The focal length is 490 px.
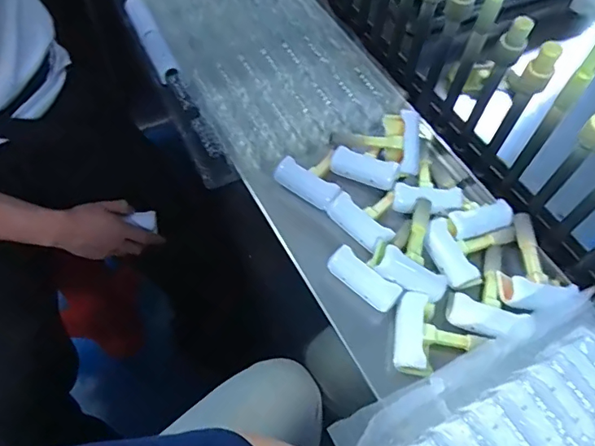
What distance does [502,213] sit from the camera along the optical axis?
549 millimetres

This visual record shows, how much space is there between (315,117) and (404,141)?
0.119m

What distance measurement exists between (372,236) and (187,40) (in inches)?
15.47

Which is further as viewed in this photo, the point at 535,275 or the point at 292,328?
the point at 292,328

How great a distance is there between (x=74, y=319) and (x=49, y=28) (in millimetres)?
609

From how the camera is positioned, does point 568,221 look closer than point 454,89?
Yes

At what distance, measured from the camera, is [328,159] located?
574 millimetres

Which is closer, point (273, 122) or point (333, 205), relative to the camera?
point (333, 205)

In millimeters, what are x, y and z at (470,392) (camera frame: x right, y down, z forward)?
(149, 146, 427)

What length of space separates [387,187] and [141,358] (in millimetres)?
901

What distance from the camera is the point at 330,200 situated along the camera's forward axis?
1.789ft

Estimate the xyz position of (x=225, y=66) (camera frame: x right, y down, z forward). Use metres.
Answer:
(-0.096, -0.208, 0.647)

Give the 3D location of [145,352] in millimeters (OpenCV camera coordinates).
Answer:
(-387, 329, 1207)

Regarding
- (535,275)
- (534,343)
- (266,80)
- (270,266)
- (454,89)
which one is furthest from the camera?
(270,266)

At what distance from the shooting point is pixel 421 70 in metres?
0.618

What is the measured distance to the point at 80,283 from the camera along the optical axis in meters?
0.965

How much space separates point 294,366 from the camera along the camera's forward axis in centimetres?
64.5

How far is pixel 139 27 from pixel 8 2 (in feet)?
0.521

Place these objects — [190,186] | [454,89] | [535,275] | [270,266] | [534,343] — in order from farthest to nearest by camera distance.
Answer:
[270,266], [190,186], [454,89], [535,275], [534,343]

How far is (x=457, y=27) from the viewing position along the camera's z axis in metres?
0.545

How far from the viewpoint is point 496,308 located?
1.577 ft

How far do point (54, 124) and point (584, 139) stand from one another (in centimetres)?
68.4

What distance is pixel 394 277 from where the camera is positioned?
48.5 centimetres
